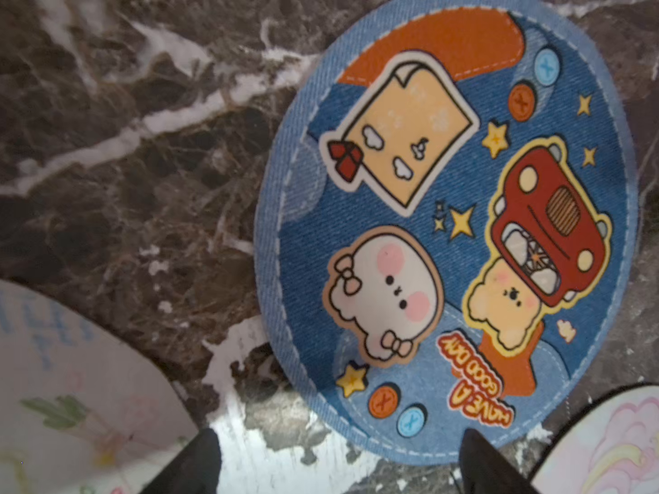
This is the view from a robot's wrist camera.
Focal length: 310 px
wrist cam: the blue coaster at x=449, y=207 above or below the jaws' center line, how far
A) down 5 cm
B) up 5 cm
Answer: B
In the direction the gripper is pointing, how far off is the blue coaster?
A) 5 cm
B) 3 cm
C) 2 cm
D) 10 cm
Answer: A
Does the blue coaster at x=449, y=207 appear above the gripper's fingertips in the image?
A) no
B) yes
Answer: B
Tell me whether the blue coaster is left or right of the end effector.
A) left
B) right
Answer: B
